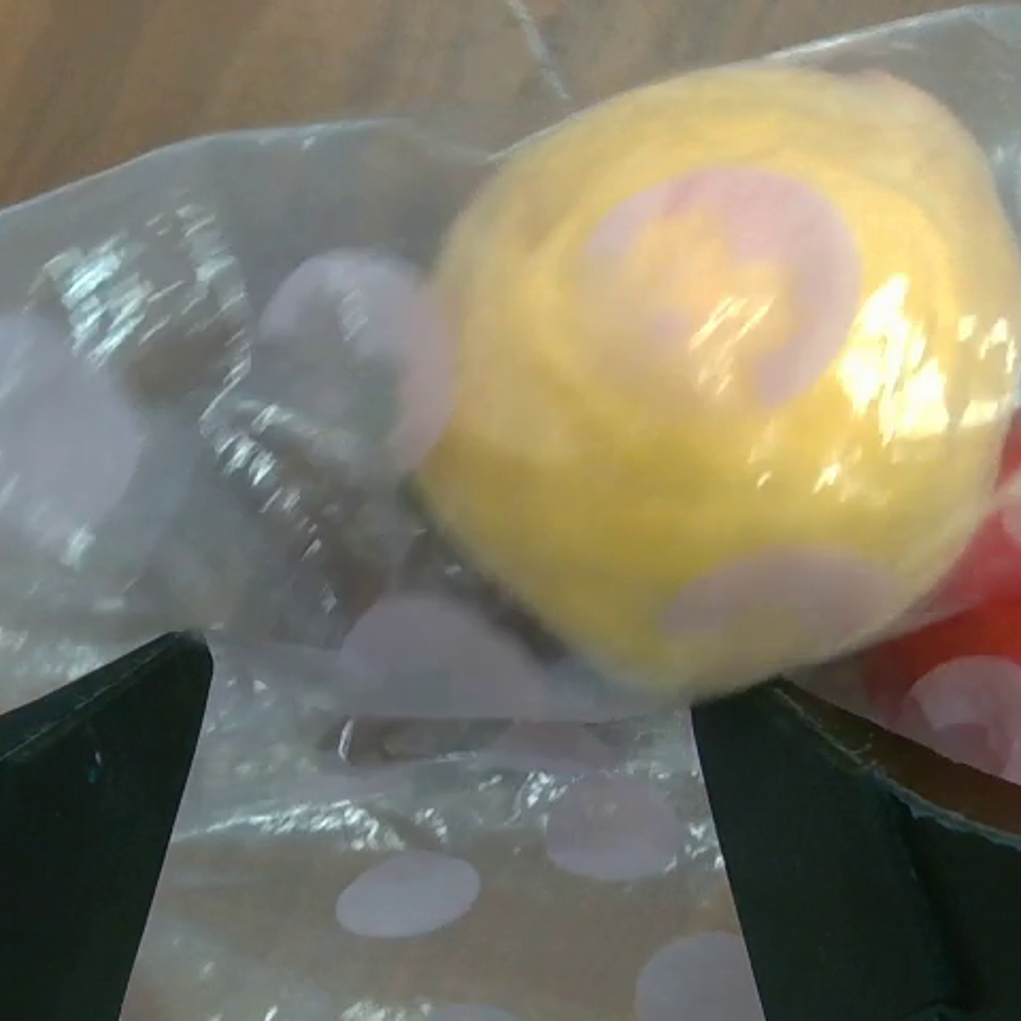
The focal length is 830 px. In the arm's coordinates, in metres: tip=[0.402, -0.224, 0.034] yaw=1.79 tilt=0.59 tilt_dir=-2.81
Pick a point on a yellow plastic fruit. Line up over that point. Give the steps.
Yellow plastic fruit: pixel (737, 303)
Going straight down, the gripper lands at: (457, 613)
Offset right in the picture: about 0.038 m
Offset up in the picture: about 0.061 m
Picture right, in the arm's axes = (cos(yaw), sin(yaw)) = (cos(1.79), sin(1.79)) = (-0.217, 0.976)
Picture up, in the arm's axes = (-sin(yaw), cos(yaw)) = (-0.976, -0.217)
Move = offset right * picture right + offset up * picture up = 0.038 * (-0.217, 0.976) + 0.061 * (-0.976, -0.217) = (-0.068, 0.024) m
New position = tip + move = (0.402, -0.224) + (-0.068, 0.024) = (0.334, -0.200) m
Length of the move = sqrt((-0.068)^2 + 0.024^2) = 0.072 m
Already lined up (within 0.02 m)? 0.072 >= 0.02, so no
